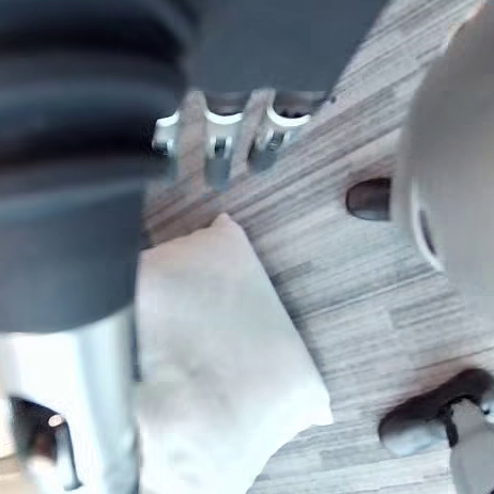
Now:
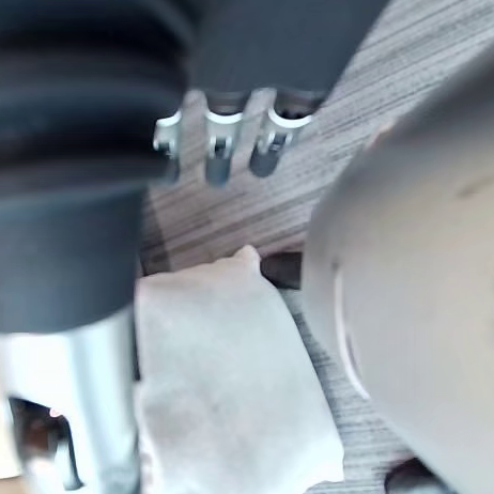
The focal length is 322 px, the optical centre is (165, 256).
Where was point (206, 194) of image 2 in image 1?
[179, 167]
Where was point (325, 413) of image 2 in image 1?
[307, 363]
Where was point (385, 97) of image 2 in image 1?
hidden
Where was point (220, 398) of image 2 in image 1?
[201, 362]
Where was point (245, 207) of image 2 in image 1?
hidden
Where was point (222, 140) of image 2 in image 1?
on the gripper
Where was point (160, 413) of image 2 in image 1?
[144, 382]
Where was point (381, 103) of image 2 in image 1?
hidden
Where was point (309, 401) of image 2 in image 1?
[291, 355]
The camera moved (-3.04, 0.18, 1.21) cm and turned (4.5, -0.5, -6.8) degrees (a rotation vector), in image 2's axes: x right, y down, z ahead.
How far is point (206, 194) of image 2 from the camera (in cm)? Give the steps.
Same point in image 1: (179, 167)
Lens distortion: small
Without the rotation = (179, 167) rotated by (-4.5, 0.5, 6.8) degrees = (190, 196)
Shift in x = 190 - 206 = -16 px
Pixels from centre = 190 - 165 = 25 px
Depth = (focal length · move right - pixels from centre · move ahead) / shift = (322 · (-3.04) - 25 · 1.21) / (-16) = (-978.88 - 30.25) / (-16) = -1009.13 / (-16) = 63.1 cm
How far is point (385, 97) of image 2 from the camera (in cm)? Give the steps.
Same point in image 1: hidden, so can't triangulate
Estimated depth ≈ 50.4 cm
